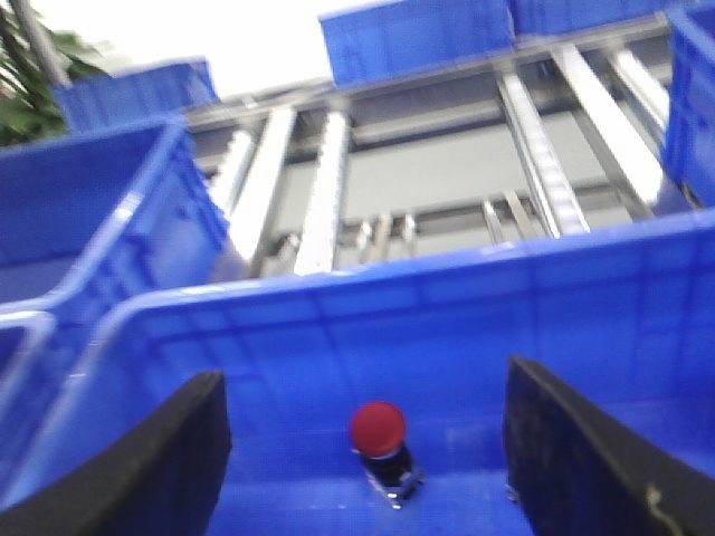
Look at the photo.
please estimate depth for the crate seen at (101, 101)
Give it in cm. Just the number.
168.7
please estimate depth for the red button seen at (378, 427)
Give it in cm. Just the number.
36.3
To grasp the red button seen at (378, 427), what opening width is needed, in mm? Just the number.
37
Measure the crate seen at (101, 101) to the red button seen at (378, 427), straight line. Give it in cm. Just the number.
164.6
